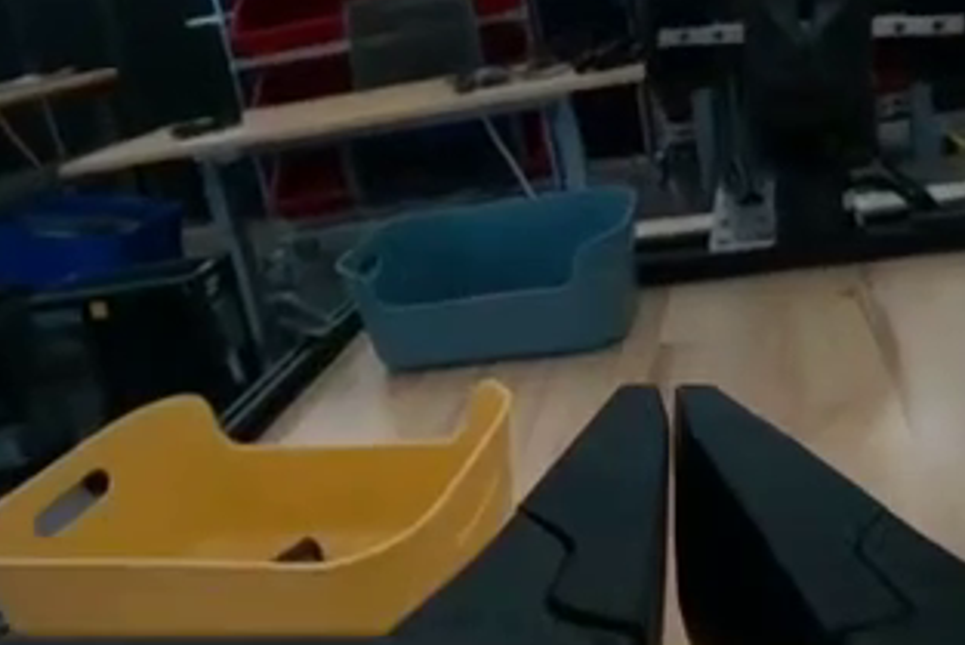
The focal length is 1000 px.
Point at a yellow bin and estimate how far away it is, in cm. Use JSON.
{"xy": [183, 532], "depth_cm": 48.2}
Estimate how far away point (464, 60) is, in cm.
347.0
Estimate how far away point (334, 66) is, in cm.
372.5
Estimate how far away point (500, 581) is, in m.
0.064
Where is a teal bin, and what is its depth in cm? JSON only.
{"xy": [513, 257], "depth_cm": 77.5}
